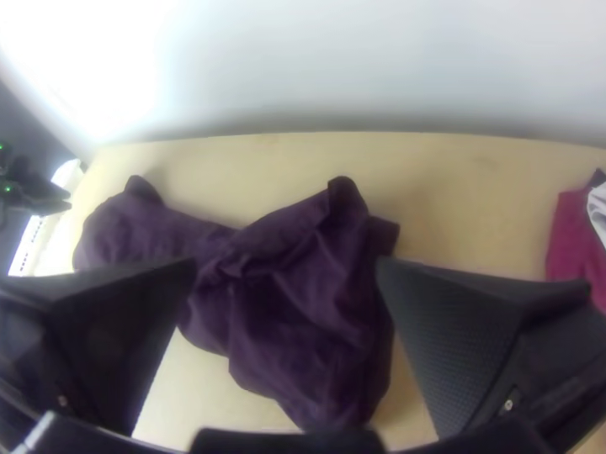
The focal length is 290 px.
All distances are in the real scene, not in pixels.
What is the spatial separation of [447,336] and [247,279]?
0.728ft

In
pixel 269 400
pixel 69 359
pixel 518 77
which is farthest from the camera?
pixel 518 77

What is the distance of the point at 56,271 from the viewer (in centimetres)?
47.6

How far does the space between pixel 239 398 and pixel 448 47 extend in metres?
0.510

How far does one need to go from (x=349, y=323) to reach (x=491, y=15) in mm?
405

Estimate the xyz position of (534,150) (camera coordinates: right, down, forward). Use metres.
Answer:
(0.293, -0.084, 0.266)

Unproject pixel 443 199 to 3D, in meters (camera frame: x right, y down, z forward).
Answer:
(0.153, -0.026, 0.289)

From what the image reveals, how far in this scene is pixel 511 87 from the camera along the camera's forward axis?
0.321 m

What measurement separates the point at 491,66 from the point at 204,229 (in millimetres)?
473

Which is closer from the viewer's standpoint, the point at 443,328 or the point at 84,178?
the point at 443,328

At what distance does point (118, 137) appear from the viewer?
85.6 centimetres

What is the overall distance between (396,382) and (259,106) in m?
0.527

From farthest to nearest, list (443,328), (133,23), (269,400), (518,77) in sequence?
(133,23) → (518,77) → (269,400) → (443,328)

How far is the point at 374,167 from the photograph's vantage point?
0.338 m

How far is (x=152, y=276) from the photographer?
7.5 cm

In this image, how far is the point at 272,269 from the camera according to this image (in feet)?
0.884

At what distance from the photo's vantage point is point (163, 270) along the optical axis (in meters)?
0.081

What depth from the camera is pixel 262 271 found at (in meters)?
0.270

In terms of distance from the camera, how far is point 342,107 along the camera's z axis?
48.4 cm

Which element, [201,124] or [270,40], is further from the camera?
[201,124]

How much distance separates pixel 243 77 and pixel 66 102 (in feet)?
2.810

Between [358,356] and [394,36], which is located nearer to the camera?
[358,356]

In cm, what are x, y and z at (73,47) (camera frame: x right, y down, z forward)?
(-61.5, -46.0, 47.1)
